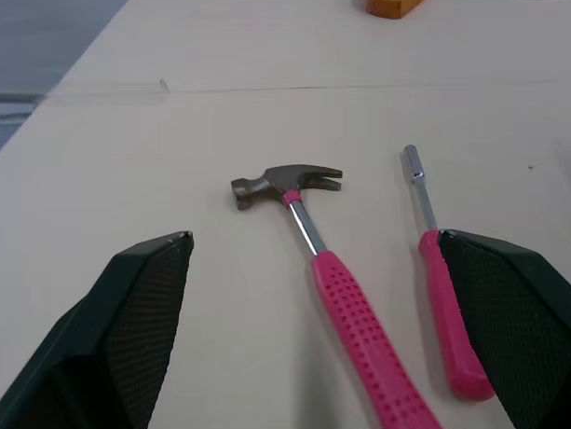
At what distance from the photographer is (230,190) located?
262mm

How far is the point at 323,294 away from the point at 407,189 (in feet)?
0.335

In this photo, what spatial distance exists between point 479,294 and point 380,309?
0.372ft

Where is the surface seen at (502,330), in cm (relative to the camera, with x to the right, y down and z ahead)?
(4.3, 2.3, 7.4)

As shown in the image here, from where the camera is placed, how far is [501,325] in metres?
0.074

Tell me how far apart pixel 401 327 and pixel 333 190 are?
0.338ft

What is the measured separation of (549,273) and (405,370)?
0.108 meters

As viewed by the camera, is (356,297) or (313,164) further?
(313,164)

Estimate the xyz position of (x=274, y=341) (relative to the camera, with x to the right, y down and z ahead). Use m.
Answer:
(-0.006, 0.063, 0.184)

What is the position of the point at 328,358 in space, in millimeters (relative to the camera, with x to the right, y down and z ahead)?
(20, 69, 177)

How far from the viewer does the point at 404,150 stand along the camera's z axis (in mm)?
274

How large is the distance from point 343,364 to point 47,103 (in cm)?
37.6

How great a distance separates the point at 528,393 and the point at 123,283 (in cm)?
7.6

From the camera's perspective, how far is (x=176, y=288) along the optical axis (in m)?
0.089

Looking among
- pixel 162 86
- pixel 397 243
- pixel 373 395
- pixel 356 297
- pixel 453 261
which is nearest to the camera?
pixel 453 261

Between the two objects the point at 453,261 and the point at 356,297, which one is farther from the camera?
the point at 356,297

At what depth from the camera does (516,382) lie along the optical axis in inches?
2.75

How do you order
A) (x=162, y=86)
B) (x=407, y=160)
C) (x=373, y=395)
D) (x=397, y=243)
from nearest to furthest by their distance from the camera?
1. (x=373, y=395)
2. (x=397, y=243)
3. (x=407, y=160)
4. (x=162, y=86)

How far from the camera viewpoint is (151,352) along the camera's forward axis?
0.239 ft

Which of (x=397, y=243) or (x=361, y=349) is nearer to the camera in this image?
(x=361, y=349)

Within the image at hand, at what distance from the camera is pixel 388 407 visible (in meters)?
0.153

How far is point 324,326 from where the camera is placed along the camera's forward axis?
0.188 metres

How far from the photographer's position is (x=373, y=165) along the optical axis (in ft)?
0.881
